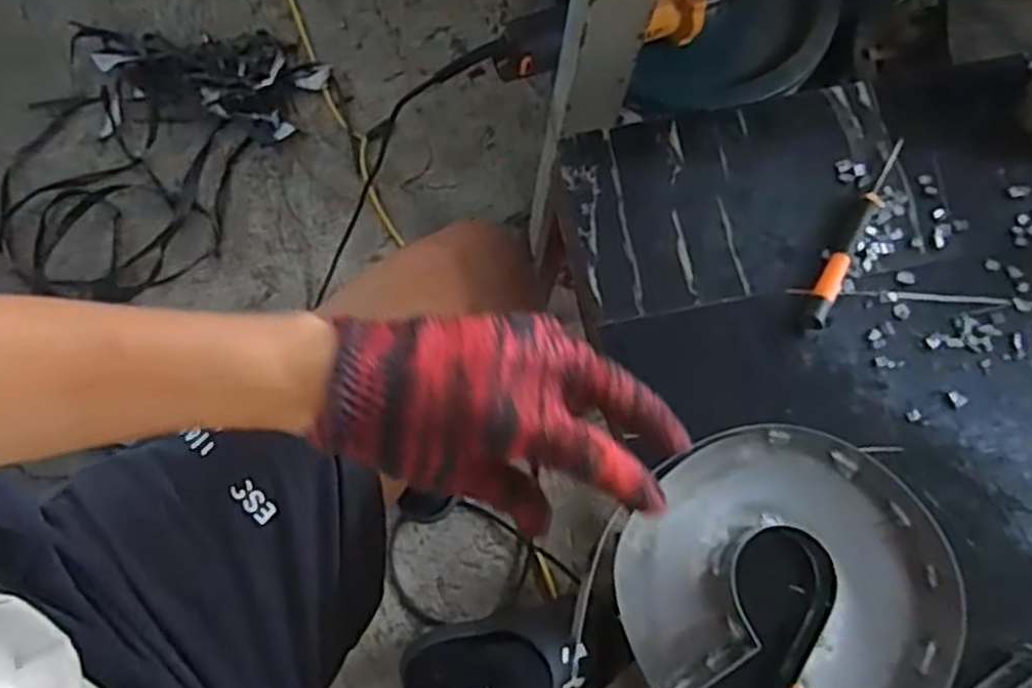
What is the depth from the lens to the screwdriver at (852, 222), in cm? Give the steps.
Opposite edges: (901, 137), (811, 330)
Actual span parallel to the image plane ≈ 12.9 cm
Apparent span = √((901 - 811)² + (330 - 137)²) = 213 px
Focal length ≈ 780 px
Depth = focal length × actual span / apparent span = 780 × 12.9 / 213 = 47.2 cm
